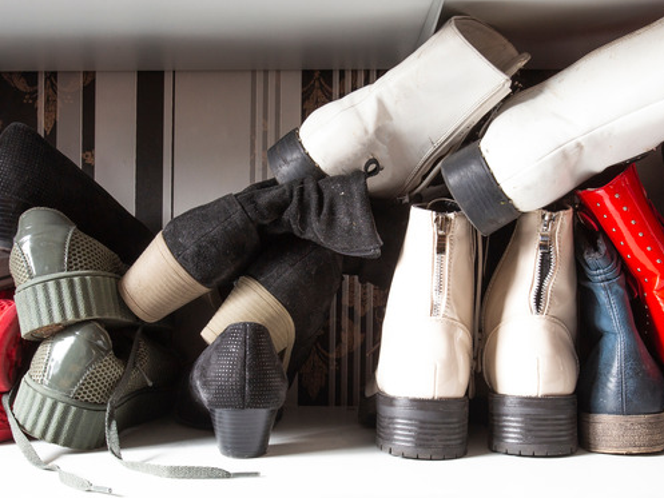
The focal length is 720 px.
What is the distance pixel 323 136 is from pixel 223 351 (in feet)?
0.93

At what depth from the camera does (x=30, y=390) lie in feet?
2.79

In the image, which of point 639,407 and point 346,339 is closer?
point 639,407

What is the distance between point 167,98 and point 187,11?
31 centimetres

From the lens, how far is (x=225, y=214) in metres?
0.86

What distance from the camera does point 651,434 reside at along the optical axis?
804 millimetres

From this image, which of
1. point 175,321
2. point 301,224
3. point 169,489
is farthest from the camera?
point 175,321

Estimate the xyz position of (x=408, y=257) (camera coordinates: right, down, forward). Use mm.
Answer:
(90, 9, 851)

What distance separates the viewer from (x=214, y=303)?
1099mm

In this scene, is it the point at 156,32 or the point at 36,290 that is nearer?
the point at 36,290

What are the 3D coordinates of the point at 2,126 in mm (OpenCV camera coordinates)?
(-550, -205, 1228)

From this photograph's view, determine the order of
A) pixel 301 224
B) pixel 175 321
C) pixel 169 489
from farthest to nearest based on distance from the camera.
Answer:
pixel 175 321, pixel 301 224, pixel 169 489

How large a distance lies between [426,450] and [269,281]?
0.27 metres

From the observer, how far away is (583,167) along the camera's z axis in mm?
791

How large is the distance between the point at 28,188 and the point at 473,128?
0.58 m

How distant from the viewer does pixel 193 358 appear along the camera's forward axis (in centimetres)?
116

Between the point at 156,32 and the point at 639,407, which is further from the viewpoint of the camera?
the point at 156,32

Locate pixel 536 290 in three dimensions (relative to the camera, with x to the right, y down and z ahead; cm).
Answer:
(24, 5, 84)

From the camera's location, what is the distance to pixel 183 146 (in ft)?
3.94

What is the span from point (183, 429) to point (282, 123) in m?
0.51

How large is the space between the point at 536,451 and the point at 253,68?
732mm

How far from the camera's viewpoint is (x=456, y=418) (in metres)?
0.80

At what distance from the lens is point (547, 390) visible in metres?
0.80
